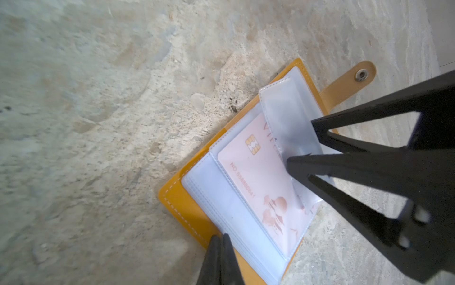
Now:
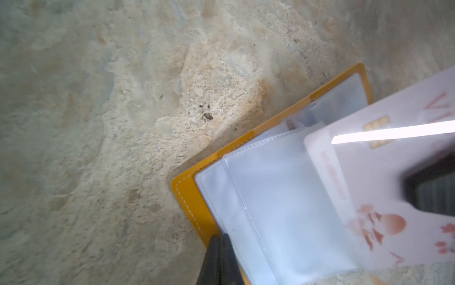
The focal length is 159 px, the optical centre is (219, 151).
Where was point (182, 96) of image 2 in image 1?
[218, 85]
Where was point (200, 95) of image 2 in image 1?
[232, 90]
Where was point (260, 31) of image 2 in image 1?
[282, 66]
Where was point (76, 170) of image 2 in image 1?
[112, 104]
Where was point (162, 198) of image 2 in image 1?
[179, 161]
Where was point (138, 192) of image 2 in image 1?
[160, 147]
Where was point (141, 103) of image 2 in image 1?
[186, 76]
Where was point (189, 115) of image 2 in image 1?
[220, 102]
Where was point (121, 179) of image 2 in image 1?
[149, 129]
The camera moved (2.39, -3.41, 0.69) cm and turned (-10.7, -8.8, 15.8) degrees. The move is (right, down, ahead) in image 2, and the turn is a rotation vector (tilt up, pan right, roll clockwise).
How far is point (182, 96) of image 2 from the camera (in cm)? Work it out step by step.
Same point in image 1: (218, 85)
Lens distortion: small
Without the rotation = (218, 85) rotated by (10.7, 8.8, -15.8) degrees = (219, 47)
Shift in y = 47 − 96 = -49 px
Pixels from centre = 47 − 151 = -104 px
Depth = (focal length × move down − pixels from centre × move ahead) / shift = (159 × (-3.41) − (-104) × 0.69) / (-49) = (-542.19 − (-71.76)) / (-49) = -470.43 / (-49) = 9.6 cm
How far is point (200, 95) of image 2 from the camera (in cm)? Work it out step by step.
Same point in image 1: (232, 90)
Lens distortion: small
Without the rotation = (232, 90) rotated by (10.7, 8.8, -15.8) degrees = (236, 47)
Shift in y = 47 − 95 = -48 px
Pixels from centre = 47 − 151 = -104 px
Depth = (focal length × move down − pixels from centre × move ahead) / shift = (159 × (-3.41) − (-104) × 0.69) / (-48) = (-542.19 − (-71.76)) / (-48) = -470.43 / (-48) = 9.8 cm
